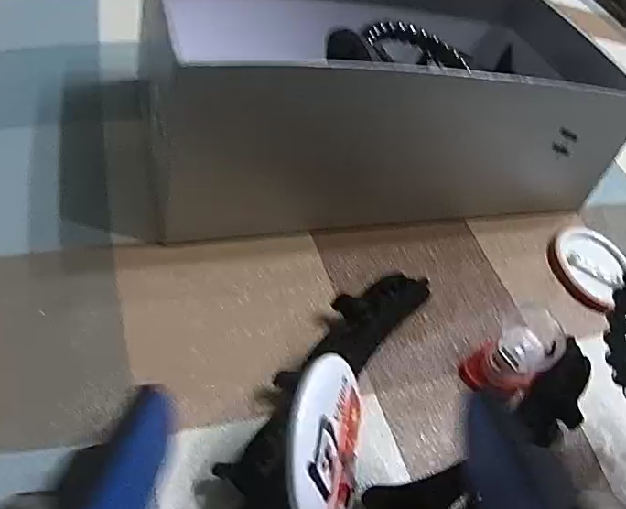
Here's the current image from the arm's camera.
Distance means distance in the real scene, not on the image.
(1) How far would I have to move to get from the point at [425, 224] to the point at [339, 201] in a straight line?
Solution: 0.041 m.
(2) How much distance lies between the point at [136, 441] and the point at [507, 309], point to point?
Solution: 0.134 m.
(3) What's the range from the camera to the point at [260, 428]?
Solution: 0.132 m.
(4) How much distance separates the camera from the point at [236, 66]?
Solution: 0.128 m.
(5) Relative to the camera, is the point at [373, 275] nearer than the point at [136, 441]? (yes/no)
Solution: No.
(6) Tell me the distance from the viewpoint to the point at [339, 201].
Solution: 0.178 m.
(7) How far away does the point at [507, 309] sit from the point where this was shot?
Solution: 0.185 m.
